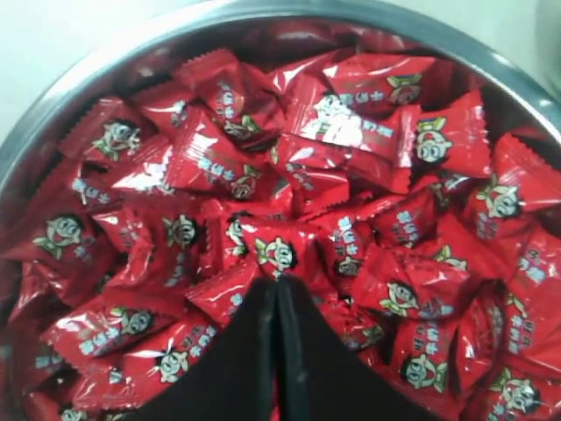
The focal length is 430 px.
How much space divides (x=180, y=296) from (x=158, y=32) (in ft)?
0.304

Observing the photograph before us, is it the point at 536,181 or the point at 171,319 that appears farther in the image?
the point at 171,319

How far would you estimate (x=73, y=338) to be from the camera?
0.156 m

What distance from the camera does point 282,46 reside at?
15.3 cm

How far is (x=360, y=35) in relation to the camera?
0.141 metres

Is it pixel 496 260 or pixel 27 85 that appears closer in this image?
pixel 496 260

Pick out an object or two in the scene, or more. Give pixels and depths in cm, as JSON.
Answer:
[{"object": "bowl", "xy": [106, 61], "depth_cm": 14.3}]

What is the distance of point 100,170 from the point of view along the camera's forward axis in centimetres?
16.5

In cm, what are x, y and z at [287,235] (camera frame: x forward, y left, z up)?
(14.9, -0.3, -1.5)

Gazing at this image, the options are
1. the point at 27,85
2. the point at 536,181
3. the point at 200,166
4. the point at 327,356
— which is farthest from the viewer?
the point at 27,85

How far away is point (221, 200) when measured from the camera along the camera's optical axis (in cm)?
16.2

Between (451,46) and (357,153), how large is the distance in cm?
4.3

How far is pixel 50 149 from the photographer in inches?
6.02

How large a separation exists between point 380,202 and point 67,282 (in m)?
0.116

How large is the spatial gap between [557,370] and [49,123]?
0.192 metres

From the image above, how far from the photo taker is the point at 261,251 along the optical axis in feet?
0.507

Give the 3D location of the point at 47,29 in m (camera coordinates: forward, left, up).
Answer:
(0.180, 0.095, 0.067)

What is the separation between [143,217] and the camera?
0.149 metres
